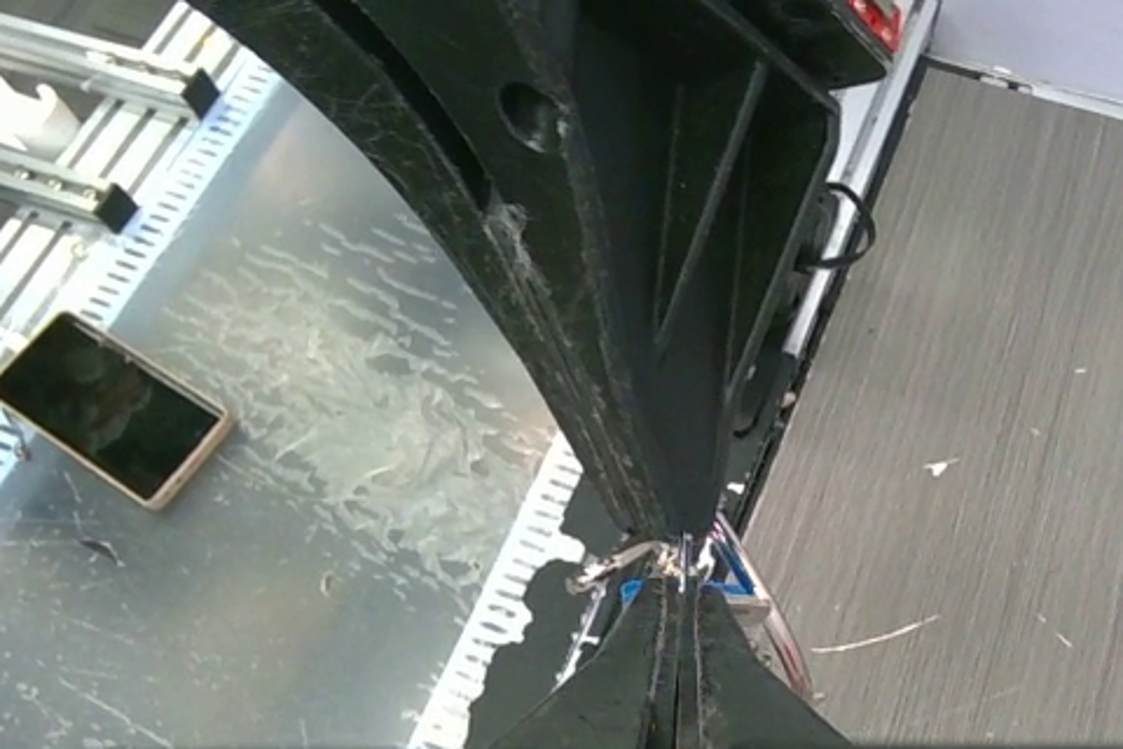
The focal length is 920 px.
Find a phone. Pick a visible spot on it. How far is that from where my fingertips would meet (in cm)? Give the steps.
Where the fingertips would meet: at (680, 603), depth ≈ 14.9 cm
Phone: at (111, 410), depth ≈ 61.1 cm
Forward = object depth - fingertip depth = 61.1 - 14.9 = 46.2 cm
Right of the fingertips ≈ -38.9 cm
Down from the fingertips ≈ -7.3 cm
Straight-line distance = sqrt(forward^2 + right^2 + down^2) = sqrt(46.2^2 + (-38.9)^2 + (-7.3)^2) = 60.8 cm
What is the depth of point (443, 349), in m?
0.630
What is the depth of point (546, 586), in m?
0.568
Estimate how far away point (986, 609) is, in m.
0.554
